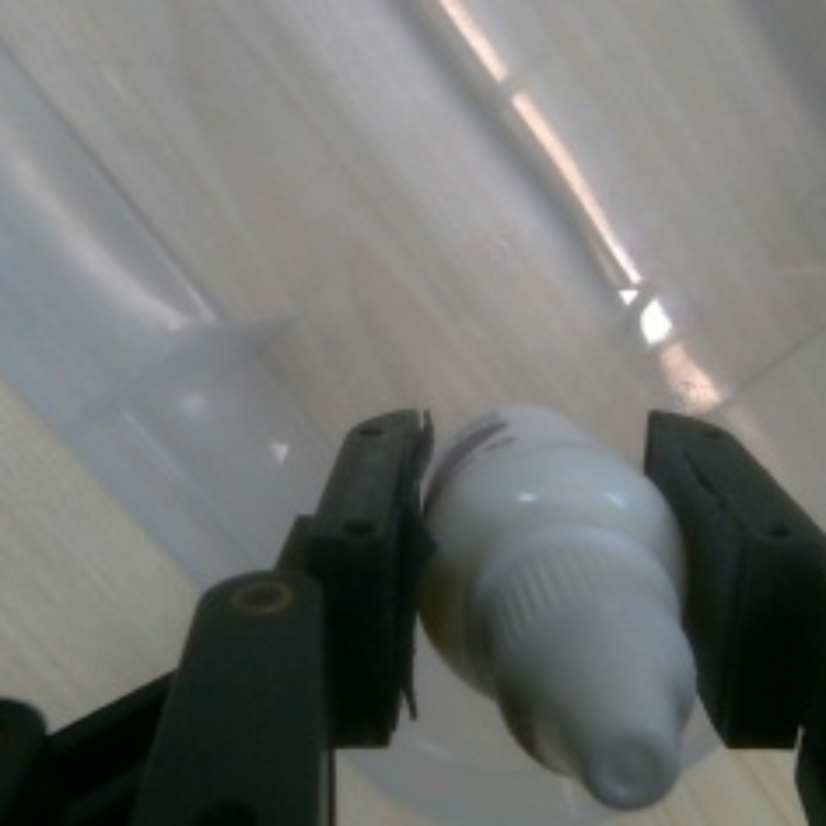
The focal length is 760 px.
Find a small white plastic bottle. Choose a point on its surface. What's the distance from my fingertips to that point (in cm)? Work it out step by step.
Where the fingertips would meet: pixel (520, 464), depth ~ 11.2 cm
Small white plastic bottle: pixel (554, 596), depth ~ 7.2 cm
Forward = object depth - fingertip depth = 7.2 - 11.2 = -4.0 cm
Right of the fingertips ~ 0.0 cm
Down from the fingertips ~ 1.0 cm
Total distance = sqrt(forward**2 + right**2 + down**2) = sqrt((-4.0)**2 + 0.0**2 + 1.0**2) = 4.1 cm
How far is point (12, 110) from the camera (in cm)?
19.3
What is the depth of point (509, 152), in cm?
20.3
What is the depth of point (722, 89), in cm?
20.4
